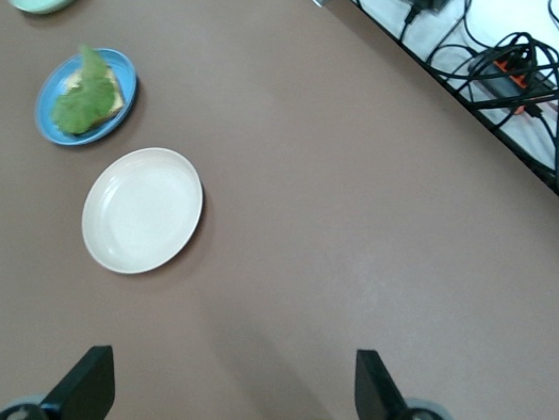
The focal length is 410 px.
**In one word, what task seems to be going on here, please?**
Sandwich-making

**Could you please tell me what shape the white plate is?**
The white plate is round.

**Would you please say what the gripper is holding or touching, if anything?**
The gripper is not holding or touching anything.

**Estimate the true distance between the blue plate at (x=56, y=135) and the crinkly green lettuce leaf at (x=81, y=106). [cm] No need to be exact.**
That's roughly 7 cm.

